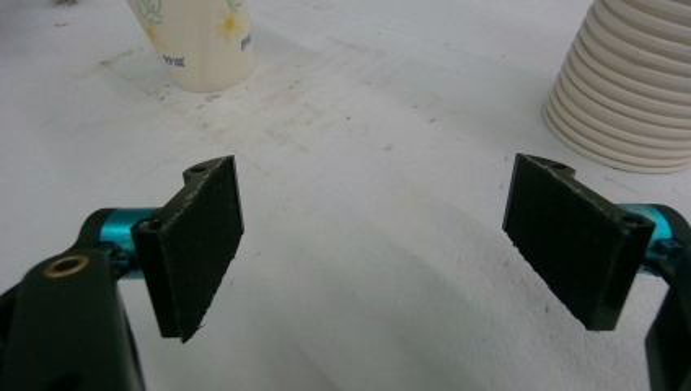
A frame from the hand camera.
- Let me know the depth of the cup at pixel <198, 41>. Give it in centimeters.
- The camera sees the cup at pixel <198, 41> at a depth of 18.9 cm.
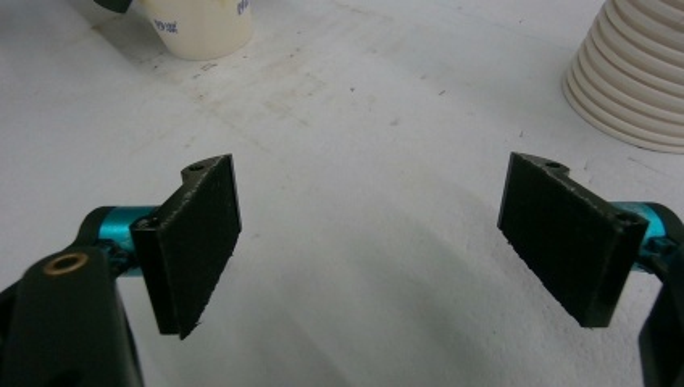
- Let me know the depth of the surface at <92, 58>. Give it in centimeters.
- The camera sees the surface at <92, 58> at a depth of 20.5 cm.
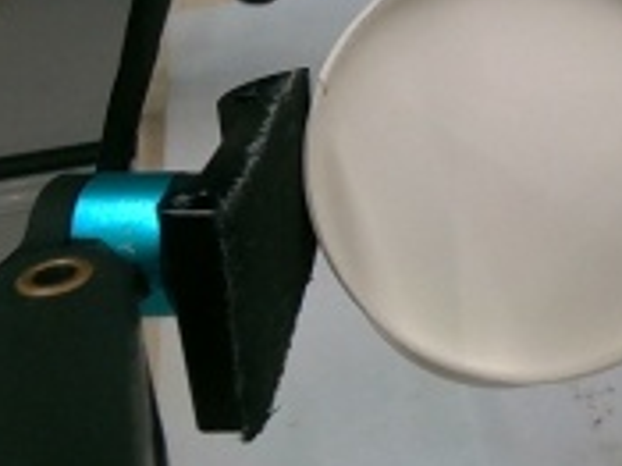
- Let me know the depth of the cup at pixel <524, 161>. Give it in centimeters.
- The camera sees the cup at pixel <524, 161> at a depth of 9.3 cm.
